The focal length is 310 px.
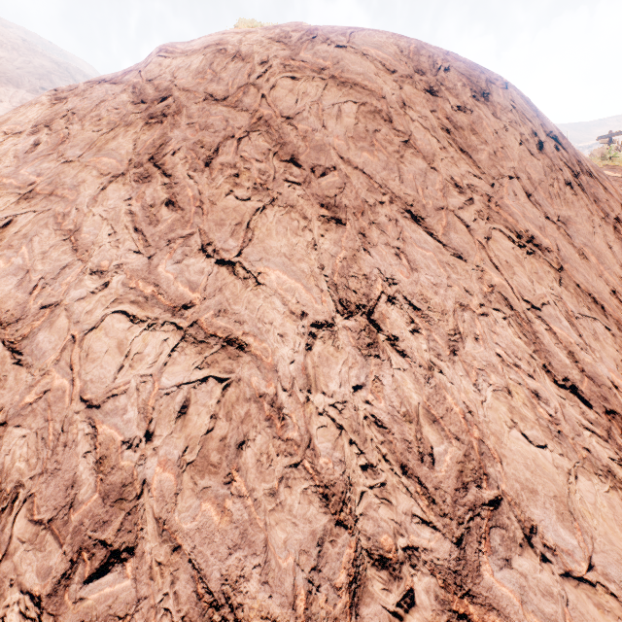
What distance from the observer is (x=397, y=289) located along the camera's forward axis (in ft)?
10.4

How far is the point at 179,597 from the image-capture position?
1829mm

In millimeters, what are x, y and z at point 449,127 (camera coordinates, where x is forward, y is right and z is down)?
(4488, 1999, -2644)

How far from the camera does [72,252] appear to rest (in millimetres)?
3389

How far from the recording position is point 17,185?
4.27 m

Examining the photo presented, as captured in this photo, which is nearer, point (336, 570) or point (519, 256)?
point (336, 570)

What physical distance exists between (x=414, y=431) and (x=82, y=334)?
2987 millimetres

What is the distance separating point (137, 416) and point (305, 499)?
4.65 ft

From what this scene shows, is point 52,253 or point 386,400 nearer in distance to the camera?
point 386,400

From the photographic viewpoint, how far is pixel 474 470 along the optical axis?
2.35m

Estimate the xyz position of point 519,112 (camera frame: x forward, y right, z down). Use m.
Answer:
(4.88, 3.27, -3.12)

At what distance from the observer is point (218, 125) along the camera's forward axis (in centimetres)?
450

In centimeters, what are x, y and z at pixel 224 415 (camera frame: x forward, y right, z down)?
(243, -68, 82)

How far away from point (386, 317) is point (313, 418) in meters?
1.19

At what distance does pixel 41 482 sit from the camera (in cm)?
212

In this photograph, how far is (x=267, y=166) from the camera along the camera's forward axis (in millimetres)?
3979

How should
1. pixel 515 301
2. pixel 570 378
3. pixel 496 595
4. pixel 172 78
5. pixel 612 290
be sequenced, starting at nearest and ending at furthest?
pixel 496 595, pixel 570 378, pixel 515 301, pixel 612 290, pixel 172 78

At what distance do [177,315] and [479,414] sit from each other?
110 inches

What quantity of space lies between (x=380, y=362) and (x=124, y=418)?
6.93 ft

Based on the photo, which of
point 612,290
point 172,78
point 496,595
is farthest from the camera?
point 172,78

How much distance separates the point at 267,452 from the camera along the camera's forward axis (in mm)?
2303

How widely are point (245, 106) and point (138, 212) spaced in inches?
94.6

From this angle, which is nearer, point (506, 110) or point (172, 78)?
point (506, 110)
